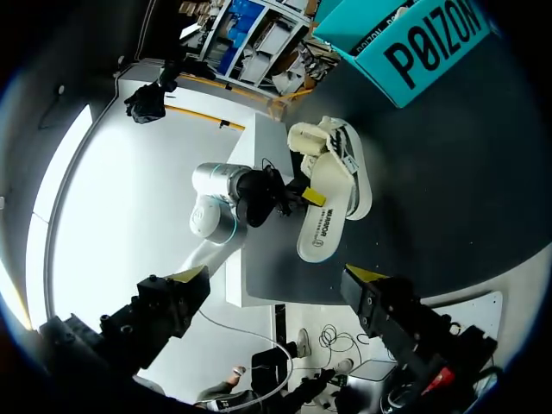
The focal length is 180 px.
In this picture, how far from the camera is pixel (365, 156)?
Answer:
34.5 centimeters
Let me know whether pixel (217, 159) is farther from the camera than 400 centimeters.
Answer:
no
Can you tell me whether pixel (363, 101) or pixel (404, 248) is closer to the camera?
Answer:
pixel (404, 248)
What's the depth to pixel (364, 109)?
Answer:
35.4 centimeters
